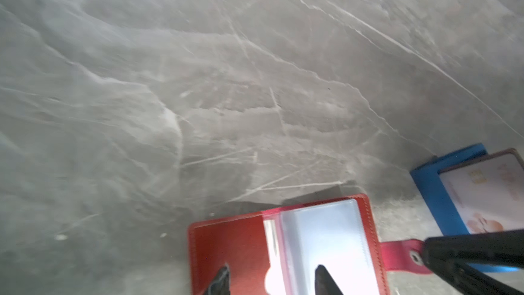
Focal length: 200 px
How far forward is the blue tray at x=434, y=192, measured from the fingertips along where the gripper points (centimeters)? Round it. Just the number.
11
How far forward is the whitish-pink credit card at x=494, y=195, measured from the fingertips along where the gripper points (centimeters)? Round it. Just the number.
8
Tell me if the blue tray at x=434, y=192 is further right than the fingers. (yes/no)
yes
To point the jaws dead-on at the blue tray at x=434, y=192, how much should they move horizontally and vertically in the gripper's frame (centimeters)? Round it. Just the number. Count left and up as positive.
[-16, -3]
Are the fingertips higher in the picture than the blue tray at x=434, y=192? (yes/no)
no
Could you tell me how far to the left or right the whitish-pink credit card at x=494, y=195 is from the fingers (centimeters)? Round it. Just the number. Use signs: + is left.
-19
